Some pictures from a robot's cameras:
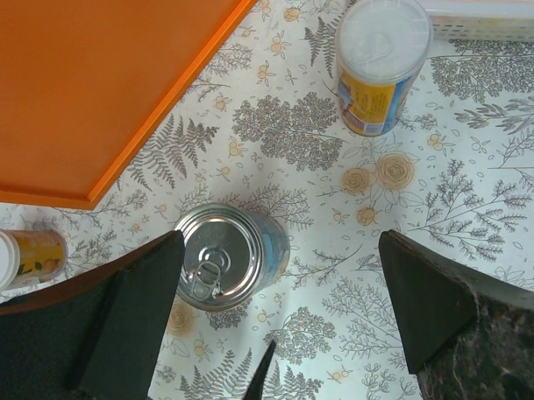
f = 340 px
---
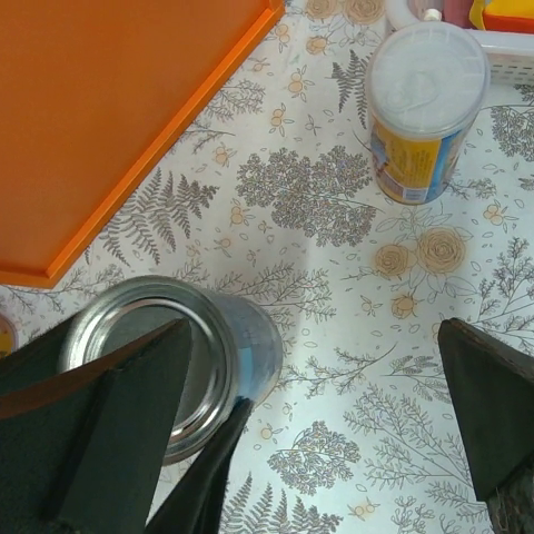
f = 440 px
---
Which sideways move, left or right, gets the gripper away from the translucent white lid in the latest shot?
left

